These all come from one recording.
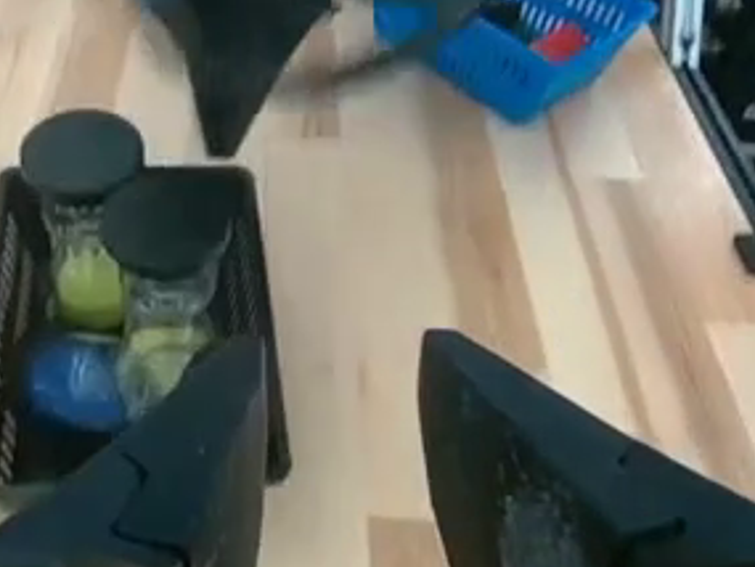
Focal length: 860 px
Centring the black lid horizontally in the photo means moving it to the right.
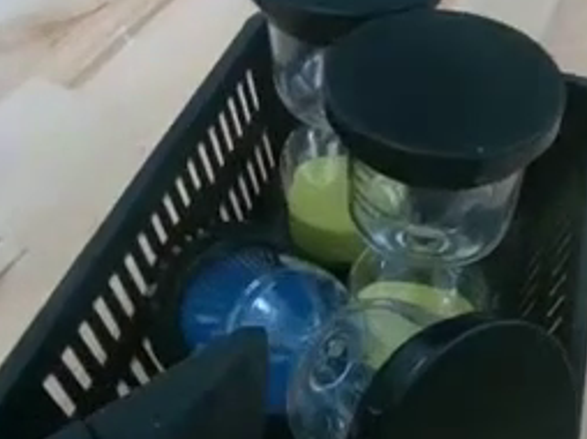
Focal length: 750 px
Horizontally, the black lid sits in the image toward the right.
